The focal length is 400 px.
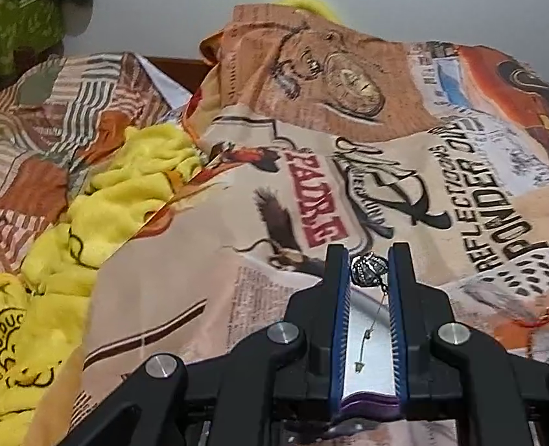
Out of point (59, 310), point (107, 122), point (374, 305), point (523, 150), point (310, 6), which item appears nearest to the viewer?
point (374, 305)

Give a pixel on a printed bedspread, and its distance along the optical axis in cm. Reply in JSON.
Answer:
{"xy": [500, 154], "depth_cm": 44.4}

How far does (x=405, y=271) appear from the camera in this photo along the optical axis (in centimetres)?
10.3

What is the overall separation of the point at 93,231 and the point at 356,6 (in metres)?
1.299

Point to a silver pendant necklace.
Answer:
(368, 272)

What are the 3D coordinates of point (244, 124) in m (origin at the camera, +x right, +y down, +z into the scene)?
(-0.044, -0.135, 0.544)

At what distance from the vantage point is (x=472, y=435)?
5.4 cm

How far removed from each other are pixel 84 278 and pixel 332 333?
372 mm

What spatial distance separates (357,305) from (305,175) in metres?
0.168

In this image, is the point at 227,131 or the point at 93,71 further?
the point at 93,71

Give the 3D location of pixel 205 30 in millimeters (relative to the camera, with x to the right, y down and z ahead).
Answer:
(-300, -730, 1419)

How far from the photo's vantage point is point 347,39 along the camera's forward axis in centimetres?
72.5

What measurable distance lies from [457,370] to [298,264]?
0.253 metres

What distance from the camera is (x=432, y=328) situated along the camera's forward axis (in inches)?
3.23

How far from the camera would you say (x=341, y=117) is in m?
0.596

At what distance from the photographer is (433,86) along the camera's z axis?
29.25 inches

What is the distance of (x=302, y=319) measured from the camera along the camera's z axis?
0.091 m

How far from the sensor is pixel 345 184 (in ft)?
1.269

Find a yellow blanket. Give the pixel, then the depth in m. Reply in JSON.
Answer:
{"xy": [65, 258], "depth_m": 0.419}

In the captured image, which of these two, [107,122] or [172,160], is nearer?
[172,160]
